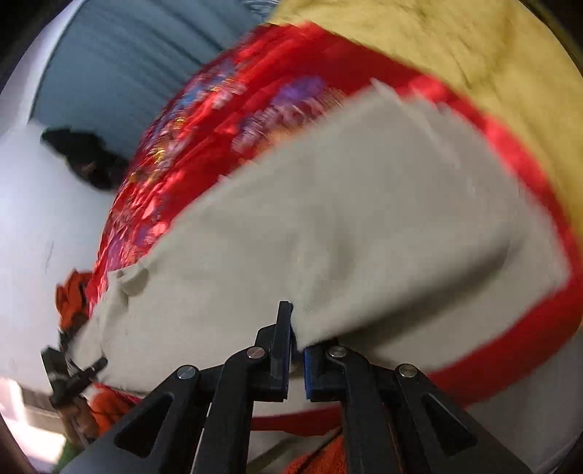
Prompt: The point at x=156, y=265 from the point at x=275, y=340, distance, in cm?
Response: 23.0 centimetres

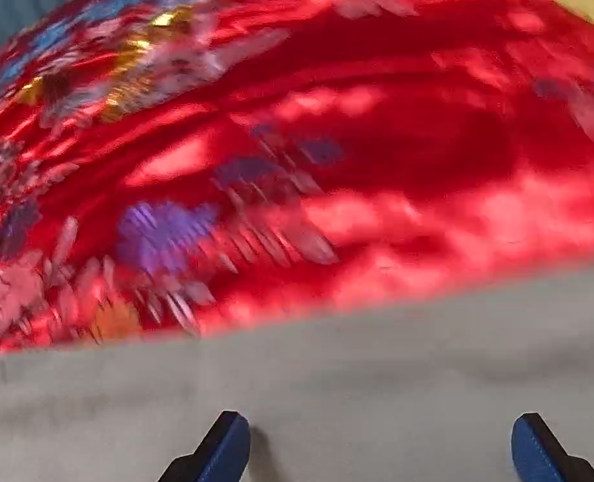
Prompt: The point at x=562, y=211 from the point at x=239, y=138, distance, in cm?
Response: 18.9 centimetres

